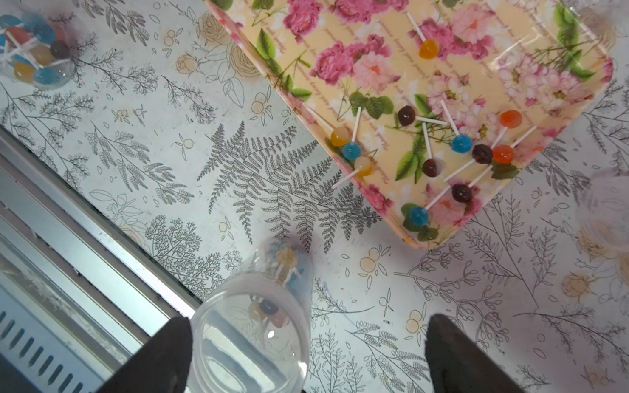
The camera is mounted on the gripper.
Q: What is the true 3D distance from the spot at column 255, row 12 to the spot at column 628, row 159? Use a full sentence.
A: The segment joining the spot at column 255, row 12 and the spot at column 628, row 159 has a length of 33.6 centimetres.
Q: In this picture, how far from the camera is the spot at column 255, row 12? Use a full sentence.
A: In camera coordinates, the spot at column 255, row 12 has a depth of 23.7 centimetres.
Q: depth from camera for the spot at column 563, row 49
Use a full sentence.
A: The distance from the camera to the spot at column 563, row 49 is 23.8 centimetres.
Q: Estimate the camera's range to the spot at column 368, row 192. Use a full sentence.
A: The spot at column 368, row 192 lies at roughly 23.2 centimetres from the camera.
